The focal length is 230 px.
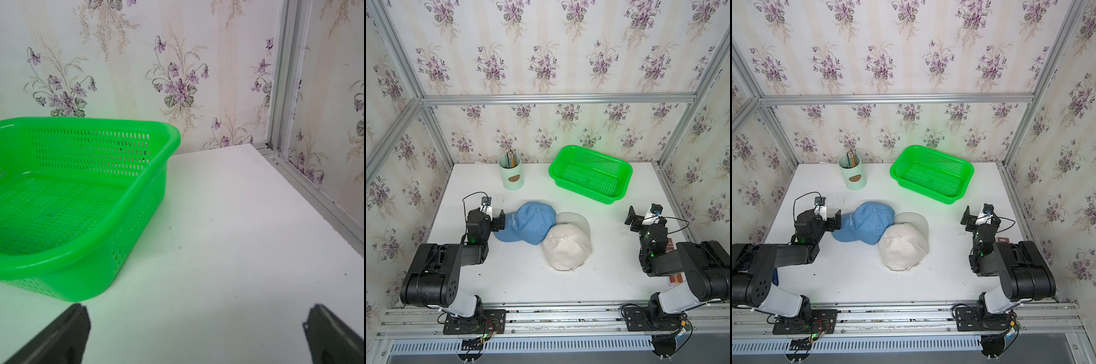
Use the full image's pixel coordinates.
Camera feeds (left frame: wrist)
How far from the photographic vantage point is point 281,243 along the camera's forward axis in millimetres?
268

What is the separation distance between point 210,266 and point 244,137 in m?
0.357

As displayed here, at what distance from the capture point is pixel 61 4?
385 mm

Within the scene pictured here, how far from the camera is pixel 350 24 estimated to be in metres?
0.331

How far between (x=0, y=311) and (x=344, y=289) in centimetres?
34.3

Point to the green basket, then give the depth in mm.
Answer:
(34, 263), 154 mm

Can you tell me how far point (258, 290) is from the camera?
0.223 meters

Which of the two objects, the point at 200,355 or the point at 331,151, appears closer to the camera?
the point at 200,355

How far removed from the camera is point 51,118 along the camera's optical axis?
16.38 inches

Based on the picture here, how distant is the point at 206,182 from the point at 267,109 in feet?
0.818

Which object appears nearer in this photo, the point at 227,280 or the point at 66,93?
the point at 227,280

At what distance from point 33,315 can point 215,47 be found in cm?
47.3

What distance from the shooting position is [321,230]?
27.8 cm

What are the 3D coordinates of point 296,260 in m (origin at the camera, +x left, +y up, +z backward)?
(-0.128, -0.082, -0.247)

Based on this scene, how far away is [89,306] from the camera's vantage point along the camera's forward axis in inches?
9.00

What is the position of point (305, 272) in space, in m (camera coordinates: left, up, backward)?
(-0.131, -0.090, -0.233)

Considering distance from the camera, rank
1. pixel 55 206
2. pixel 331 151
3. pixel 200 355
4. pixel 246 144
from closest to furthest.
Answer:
pixel 200 355 → pixel 55 206 → pixel 331 151 → pixel 246 144

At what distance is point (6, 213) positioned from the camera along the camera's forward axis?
0.363 metres
